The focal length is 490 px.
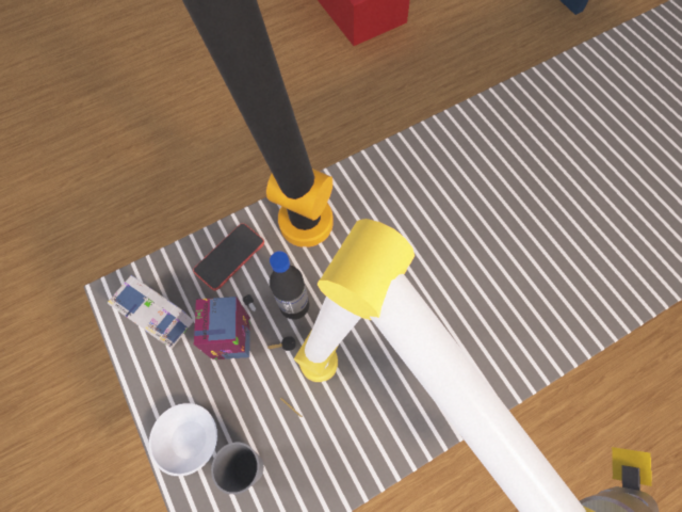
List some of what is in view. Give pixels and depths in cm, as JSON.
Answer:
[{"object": "box", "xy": [150, 312], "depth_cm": 90.2}, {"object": "cup", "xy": [237, 468], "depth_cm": 85.5}, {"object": "phone", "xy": [228, 256], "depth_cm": 101.4}]

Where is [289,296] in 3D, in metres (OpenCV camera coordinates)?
(-0.089, 0.069, 0.838)

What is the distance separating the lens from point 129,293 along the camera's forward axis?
91.7cm

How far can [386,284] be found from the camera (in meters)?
0.360

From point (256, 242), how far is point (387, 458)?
1.617ft

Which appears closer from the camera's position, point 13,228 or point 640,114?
point 640,114

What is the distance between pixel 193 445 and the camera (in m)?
0.872

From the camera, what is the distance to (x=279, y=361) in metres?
0.934

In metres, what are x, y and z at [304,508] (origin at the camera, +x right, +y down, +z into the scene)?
(-0.063, 0.430, 0.832)

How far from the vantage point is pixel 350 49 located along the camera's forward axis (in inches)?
86.94

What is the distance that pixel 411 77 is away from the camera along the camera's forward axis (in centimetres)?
213.7

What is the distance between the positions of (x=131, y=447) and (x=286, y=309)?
991 mm

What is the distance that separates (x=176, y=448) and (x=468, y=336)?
0.578 metres

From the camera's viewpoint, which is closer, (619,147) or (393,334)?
(393,334)

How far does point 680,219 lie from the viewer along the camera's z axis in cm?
103.9

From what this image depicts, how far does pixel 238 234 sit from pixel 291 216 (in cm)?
14.1

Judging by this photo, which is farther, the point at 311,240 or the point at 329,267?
the point at 311,240

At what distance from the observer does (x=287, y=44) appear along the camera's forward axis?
2.228 m
